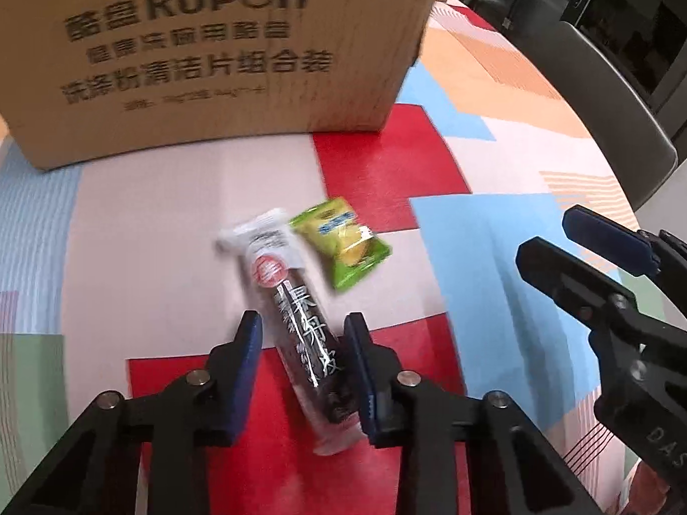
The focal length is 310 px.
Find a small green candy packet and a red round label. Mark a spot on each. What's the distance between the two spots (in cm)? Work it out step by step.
Small green candy packet: at (341, 241), depth ~ 12.8 cm
Red round label: at (269, 270), depth ~ 12.1 cm
Offset in the image plane ~ 3.2 cm
Depth offset = 12.8 - 12.1 = 0.7 cm
Total distance = sqrt(offset in the image plane**2 + depth offset**2) = sqrt(3.2**2 + 0.7**2) = 3.3 cm
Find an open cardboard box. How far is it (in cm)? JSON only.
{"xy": [200, 34], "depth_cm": 10.0}
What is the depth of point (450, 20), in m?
0.33
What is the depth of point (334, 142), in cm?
17.2
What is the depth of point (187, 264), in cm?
13.1
